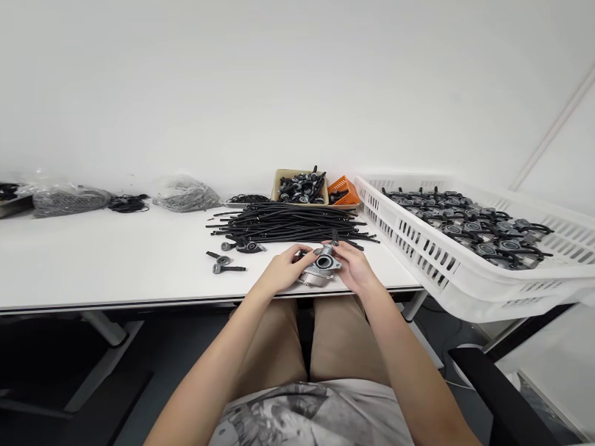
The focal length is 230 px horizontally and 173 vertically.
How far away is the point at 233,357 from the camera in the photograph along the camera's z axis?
0.302m

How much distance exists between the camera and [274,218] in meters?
0.572

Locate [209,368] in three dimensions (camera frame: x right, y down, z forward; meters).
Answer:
(-0.103, 0.231, 0.288)

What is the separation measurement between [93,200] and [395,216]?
2.558 feet

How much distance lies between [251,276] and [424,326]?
1090mm

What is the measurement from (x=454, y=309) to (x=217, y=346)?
347 millimetres

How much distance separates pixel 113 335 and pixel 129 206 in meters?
0.687

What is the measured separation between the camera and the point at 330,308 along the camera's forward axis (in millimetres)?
606

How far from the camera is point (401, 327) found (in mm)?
318

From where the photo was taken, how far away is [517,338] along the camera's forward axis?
0.645 metres

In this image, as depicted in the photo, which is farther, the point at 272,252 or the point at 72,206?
the point at 72,206

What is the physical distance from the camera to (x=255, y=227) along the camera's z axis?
563mm

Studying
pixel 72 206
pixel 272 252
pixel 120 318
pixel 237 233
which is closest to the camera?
pixel 272 252

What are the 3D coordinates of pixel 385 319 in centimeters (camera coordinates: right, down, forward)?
(13.2, 19.1, 33.0)

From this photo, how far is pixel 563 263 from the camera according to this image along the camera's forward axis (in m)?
0.473

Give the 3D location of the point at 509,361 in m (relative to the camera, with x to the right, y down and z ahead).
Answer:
(0.795, 0.691, 0.768)

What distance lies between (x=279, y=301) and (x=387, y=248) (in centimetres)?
33.1

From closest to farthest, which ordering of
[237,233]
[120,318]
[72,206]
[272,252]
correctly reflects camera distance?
[272,252]
[237,233]
[72,206]
[120,318]

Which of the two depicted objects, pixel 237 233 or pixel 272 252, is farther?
pixel 237 233

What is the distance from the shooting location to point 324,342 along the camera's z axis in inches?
21.12

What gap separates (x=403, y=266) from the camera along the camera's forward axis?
45.5 centimetres

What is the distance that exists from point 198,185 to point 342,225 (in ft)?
1.471

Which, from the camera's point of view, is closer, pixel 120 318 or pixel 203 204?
pixel 203 204
